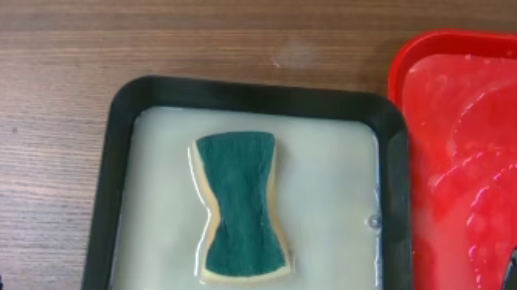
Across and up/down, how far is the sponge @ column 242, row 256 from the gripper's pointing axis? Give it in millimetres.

5 millimetres to the left / 143 millimetres down

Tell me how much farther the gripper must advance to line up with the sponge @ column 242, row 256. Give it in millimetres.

154 millimetres

